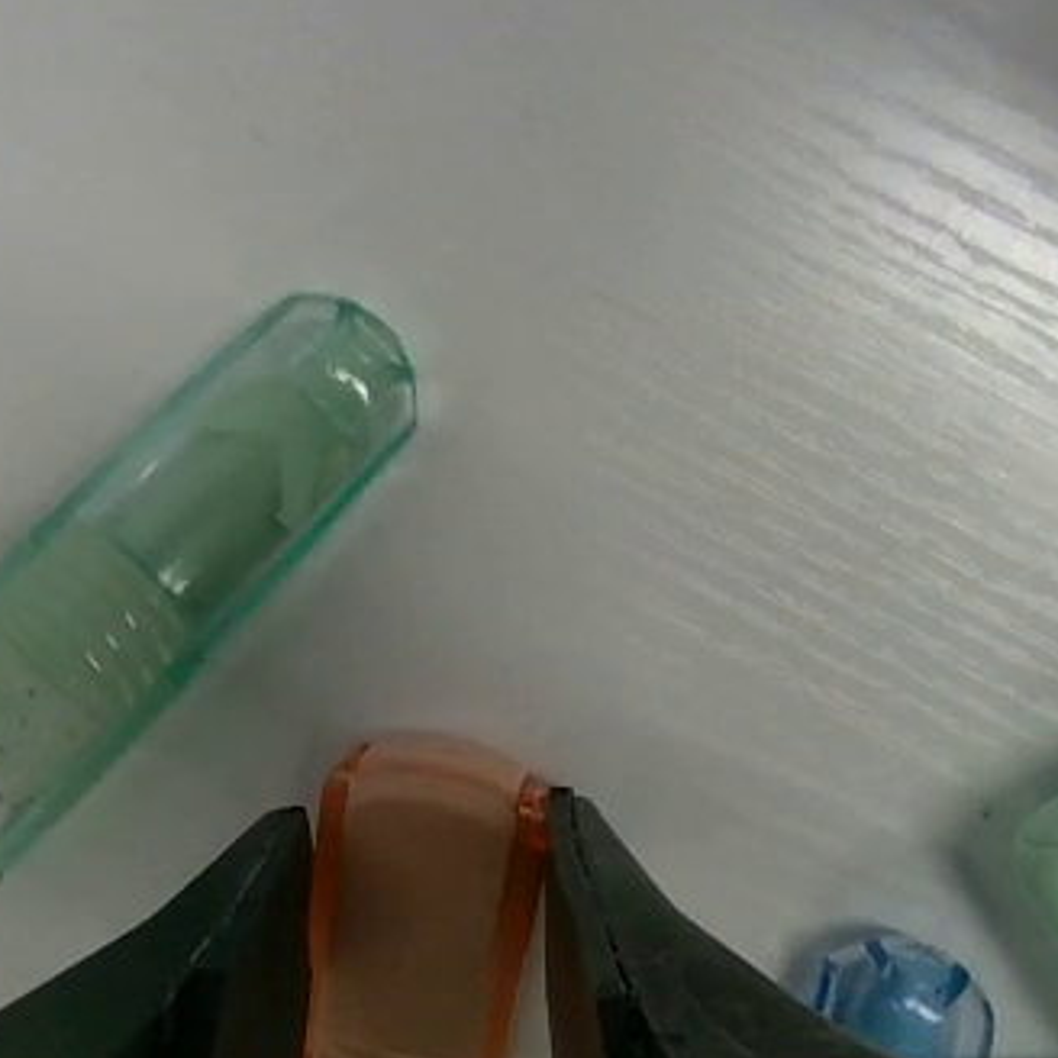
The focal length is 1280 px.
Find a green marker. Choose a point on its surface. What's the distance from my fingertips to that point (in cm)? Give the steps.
Where the fingertips would meet: pixel (429, 832), depth ≈ 14.9 cm
Green marker: pixel (20, 698), depth ≈ 14.1 cm
Forward = object depth − fingertip depth = 14.1 − 14.9 = -0.8 cm
Right of the fingertips ≈ -4.5 cm
Down from the fingertips ≈ -1.6 cm
Distance = √(forward² + right² + down²) = √((-0.8)² + (-4.5)² + (-1.6)²) = 4.8 cm
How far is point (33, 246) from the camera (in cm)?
14.4
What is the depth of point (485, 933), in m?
0.14
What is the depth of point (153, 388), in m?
0.14
